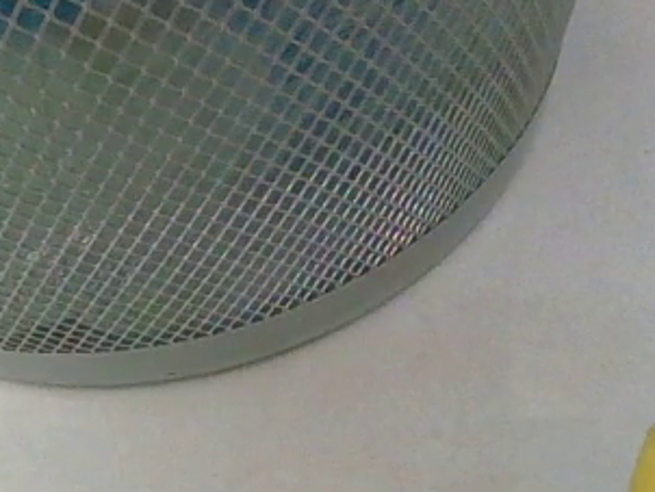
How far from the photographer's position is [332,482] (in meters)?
0.164

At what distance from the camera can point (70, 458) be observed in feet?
0.547

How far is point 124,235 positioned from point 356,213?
4.2cm

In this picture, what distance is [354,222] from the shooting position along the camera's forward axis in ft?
0.513

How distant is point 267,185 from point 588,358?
0.077 m

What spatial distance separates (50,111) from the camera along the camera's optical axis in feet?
0.371

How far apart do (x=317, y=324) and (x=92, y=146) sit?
0.070 m

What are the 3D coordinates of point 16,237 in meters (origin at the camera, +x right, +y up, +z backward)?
(-0.051, 0.001, -0.135)

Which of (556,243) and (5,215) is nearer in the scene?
(5,215)

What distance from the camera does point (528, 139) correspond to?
20.5cm

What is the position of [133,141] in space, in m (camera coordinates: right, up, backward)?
(-0.028, 0.015, -0.121)

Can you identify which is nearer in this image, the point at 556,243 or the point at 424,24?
the point at 424,24

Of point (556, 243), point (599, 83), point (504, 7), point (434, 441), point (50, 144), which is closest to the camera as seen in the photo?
point (50, 144)

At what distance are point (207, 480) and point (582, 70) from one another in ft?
0.437

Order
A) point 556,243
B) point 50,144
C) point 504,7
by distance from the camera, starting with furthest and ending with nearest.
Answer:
point 556,243 > point 504,7 > point 50,144

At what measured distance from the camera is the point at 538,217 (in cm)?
19.4

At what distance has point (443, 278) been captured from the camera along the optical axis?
187mm

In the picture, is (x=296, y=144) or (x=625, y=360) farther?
(x=625, y=360)

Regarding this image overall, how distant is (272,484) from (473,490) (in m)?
0.036

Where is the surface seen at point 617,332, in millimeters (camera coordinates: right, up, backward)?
(56, -16, -179)

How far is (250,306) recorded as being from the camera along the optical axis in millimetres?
163

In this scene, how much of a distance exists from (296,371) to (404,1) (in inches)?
3.29

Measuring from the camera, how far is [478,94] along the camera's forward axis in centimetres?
15.2
